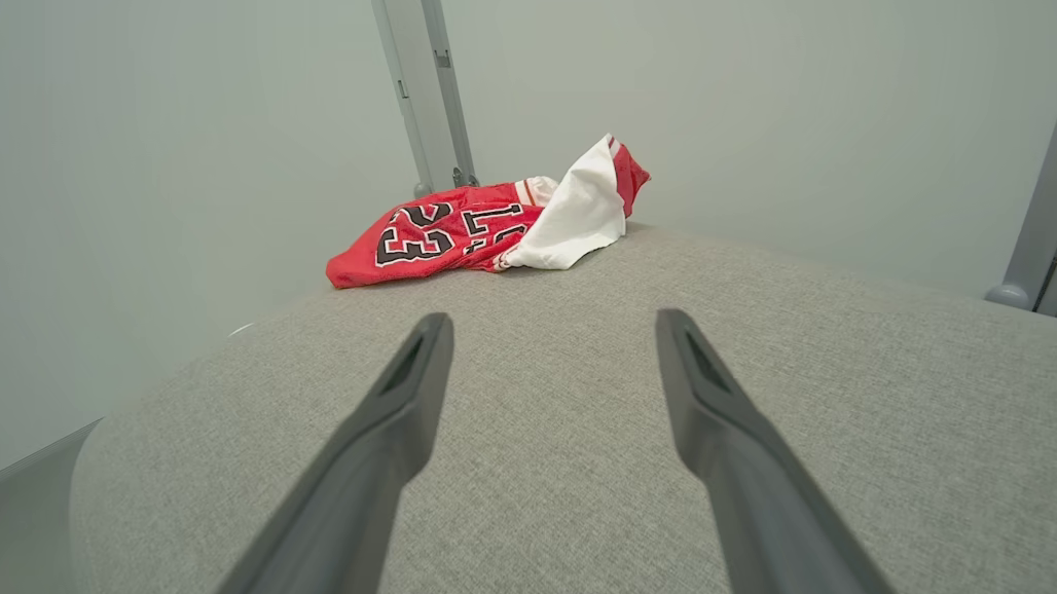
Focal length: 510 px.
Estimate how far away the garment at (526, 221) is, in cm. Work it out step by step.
Physical size ~ 31.4 cm
Edges: (336, 286), (644, 182)
Apparent size = sqrt((644 - 336)**2 + (286 - 182)**2) = 325 px
Distance = focal length * physical size / apparent size = 510 * 31.4 / 325 = 49.3 cm
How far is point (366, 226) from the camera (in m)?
1.067
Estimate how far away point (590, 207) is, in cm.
45.9
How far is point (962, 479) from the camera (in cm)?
21.1
